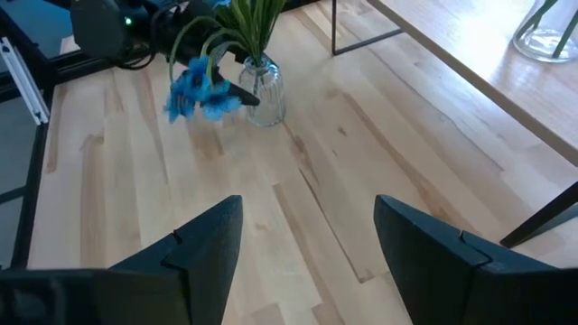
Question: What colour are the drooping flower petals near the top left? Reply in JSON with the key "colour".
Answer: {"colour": "blue"}

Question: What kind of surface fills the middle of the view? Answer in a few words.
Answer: Light wooden planks

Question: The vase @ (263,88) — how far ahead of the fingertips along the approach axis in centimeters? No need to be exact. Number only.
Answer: 31

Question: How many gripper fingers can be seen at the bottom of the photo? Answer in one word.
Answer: Two

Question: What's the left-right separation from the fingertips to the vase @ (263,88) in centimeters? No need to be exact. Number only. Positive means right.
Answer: -4

